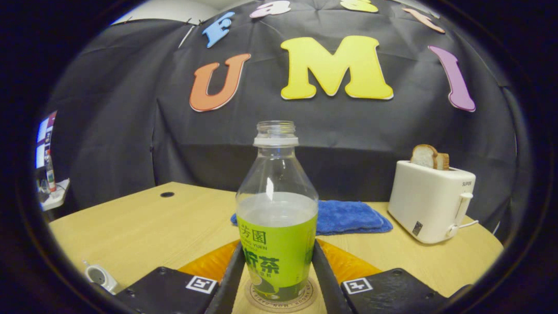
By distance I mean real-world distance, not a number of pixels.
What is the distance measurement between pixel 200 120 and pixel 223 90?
0.617 ft

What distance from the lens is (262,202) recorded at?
9.8cm

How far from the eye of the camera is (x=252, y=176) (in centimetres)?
11.0

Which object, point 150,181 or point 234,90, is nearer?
point 234,90

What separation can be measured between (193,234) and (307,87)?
1.830ft

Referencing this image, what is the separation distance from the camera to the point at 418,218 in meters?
0.22

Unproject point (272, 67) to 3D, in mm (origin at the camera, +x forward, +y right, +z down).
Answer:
(550, -28, -387)

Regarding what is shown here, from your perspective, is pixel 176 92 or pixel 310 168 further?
pixel 176 92

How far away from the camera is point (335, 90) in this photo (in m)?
0.46

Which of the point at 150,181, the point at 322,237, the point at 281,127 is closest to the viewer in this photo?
the point at 281,127

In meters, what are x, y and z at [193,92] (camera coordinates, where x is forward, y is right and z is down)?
(0.723, -0.439, -0.387)

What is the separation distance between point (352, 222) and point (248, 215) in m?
0.29

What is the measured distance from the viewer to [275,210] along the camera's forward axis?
9.5 cm

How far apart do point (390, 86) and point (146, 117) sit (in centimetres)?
126.7

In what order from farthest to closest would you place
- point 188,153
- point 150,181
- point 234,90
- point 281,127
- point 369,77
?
point 150,181, point 188,153, point 234,90, point 369,77, point 281,127

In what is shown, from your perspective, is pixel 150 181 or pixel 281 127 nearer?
pixel 281 127

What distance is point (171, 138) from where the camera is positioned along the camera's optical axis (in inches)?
31.07

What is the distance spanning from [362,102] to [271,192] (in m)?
0.47

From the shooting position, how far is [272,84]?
0.55 m

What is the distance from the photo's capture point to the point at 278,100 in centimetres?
53.7

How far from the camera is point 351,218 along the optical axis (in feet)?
1.04

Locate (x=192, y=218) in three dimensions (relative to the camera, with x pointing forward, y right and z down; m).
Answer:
(0.342, -0.213, 0.167)

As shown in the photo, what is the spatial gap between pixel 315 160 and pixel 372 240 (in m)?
0.30
